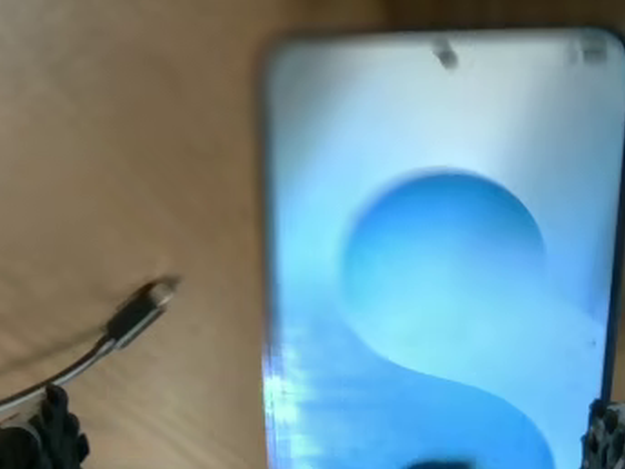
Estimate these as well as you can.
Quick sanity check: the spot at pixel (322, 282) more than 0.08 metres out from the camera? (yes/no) Yes
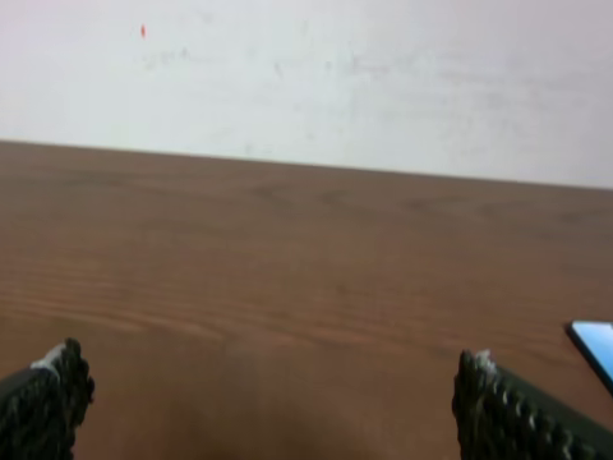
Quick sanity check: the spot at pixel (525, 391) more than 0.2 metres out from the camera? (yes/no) No
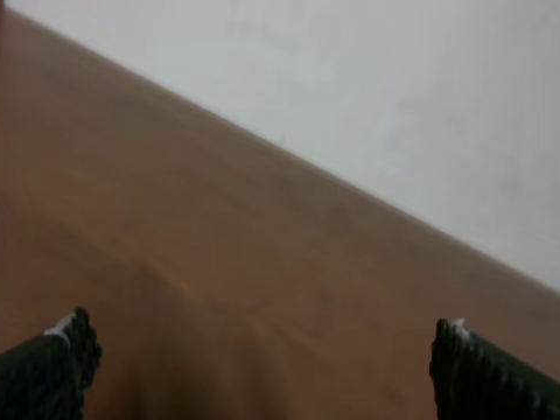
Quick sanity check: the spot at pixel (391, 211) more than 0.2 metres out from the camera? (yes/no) Yes
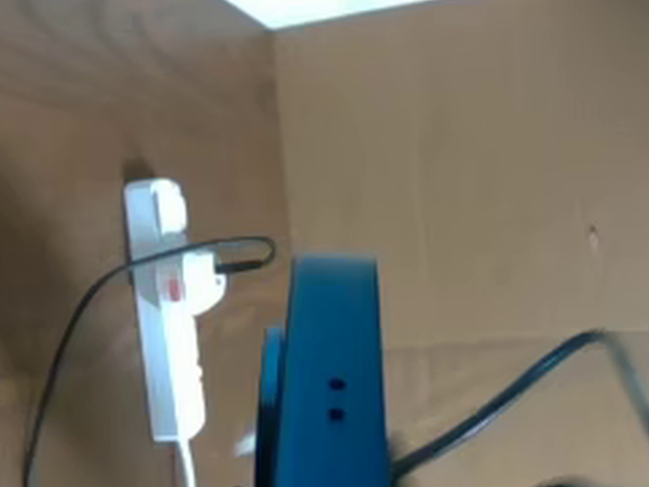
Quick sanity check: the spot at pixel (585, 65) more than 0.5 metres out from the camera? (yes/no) Yes
